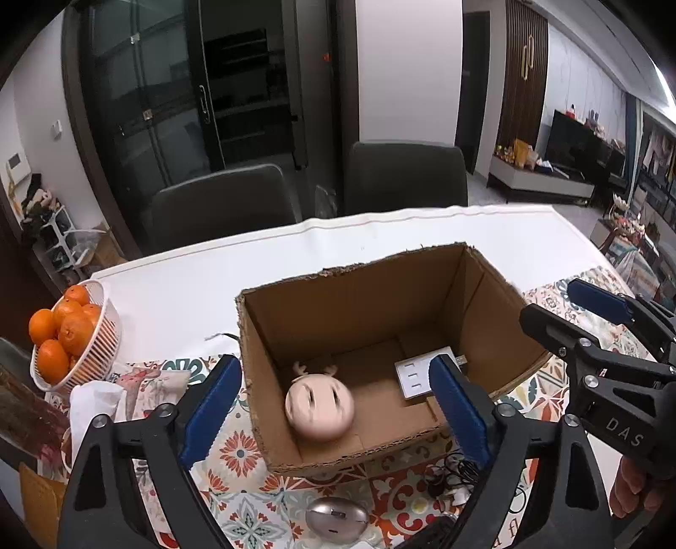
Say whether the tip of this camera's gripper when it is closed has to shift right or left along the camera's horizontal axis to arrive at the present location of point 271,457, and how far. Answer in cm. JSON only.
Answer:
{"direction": "left", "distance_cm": 3.7}

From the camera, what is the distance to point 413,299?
282mm

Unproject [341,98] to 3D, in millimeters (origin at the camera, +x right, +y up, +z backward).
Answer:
(32, 941, -1044)

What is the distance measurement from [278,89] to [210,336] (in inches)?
70.10

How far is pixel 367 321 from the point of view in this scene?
28.4cm

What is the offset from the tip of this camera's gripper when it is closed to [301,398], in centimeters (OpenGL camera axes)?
(-3.2, -7.1, -10.0)

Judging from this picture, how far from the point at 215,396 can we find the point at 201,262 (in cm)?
45.9

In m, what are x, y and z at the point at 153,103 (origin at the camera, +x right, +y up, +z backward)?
(-0.935, 0.944, -0.828)

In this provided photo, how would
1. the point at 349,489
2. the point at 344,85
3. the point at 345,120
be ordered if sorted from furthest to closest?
the point at 345,120, the point at 344,85, the point at 349,489

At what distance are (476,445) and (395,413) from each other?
0.23 meters

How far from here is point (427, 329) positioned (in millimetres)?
330

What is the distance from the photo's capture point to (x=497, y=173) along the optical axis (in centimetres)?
206.9

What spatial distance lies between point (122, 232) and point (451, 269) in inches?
70.63

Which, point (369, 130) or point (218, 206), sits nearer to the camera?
point (218, 206)

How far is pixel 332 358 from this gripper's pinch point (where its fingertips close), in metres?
0.19

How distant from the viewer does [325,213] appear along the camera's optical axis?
1.67 meters

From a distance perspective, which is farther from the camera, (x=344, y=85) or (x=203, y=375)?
(x=344, y=85)

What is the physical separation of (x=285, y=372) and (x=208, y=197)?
0.46 m

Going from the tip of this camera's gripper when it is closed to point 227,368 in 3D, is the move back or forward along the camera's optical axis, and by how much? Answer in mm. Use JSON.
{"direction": "back", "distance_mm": 28}

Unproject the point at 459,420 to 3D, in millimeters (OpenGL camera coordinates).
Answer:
(45, -48, -77)

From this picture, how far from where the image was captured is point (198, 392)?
8.2cm

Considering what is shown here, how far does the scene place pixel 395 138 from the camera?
3.894 ft

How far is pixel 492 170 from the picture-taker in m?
2.12

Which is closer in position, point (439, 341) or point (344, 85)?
point (439, 341)

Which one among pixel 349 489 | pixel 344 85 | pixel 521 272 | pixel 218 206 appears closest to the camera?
pixel 349 489

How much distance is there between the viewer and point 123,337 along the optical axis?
0.35 m

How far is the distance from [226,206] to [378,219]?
350 mm
